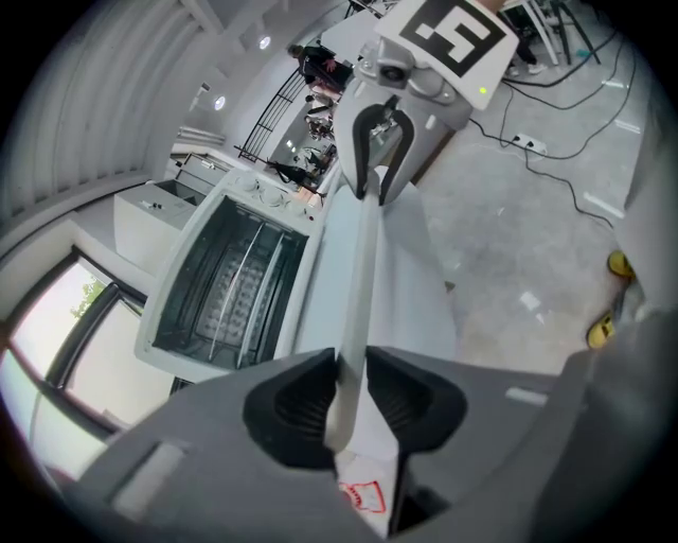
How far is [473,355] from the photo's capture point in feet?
1.71

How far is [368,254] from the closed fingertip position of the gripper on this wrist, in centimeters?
7.0

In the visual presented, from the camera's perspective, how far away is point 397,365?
0.07 meters

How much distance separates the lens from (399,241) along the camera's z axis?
0.19 meters

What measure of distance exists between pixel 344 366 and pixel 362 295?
5.1 centimetres

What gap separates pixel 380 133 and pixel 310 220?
2.54 metres

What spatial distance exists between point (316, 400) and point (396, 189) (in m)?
0.18

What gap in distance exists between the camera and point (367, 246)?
131mm

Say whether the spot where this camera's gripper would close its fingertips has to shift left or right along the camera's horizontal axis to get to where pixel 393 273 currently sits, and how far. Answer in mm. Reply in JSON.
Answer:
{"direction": "right", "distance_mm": 42}

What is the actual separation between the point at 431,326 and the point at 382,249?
0.320 feet

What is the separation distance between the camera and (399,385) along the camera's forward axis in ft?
0.21

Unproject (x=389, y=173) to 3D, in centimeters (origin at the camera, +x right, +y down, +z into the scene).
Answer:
(4.2, -9.5, 14.1)

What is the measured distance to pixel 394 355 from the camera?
79mm

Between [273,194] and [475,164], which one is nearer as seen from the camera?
[273,194]

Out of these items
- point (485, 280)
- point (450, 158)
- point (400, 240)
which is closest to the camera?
point (400, 240)

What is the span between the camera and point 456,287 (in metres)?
0.72

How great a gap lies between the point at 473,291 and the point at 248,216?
91.1 centimetres

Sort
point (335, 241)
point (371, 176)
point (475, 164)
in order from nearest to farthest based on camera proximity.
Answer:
point (371, 176) < point (335, 241) < point (475, 164)

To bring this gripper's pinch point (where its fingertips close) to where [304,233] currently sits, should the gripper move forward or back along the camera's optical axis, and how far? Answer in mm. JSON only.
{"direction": "forward", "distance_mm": 245}

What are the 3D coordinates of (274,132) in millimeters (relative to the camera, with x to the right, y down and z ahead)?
(-2708, -5238, 4646)

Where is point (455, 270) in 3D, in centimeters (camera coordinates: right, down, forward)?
(58.0, 0.3, 76.4)

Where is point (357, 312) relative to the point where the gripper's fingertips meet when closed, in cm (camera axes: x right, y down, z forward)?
(0.0, -2.4, 0.1)

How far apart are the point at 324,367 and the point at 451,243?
3.280ft

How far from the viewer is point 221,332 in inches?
14.64

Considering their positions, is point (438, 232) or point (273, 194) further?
point (438, 232)

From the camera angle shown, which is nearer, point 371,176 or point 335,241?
point 371,176

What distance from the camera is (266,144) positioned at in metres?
4.77
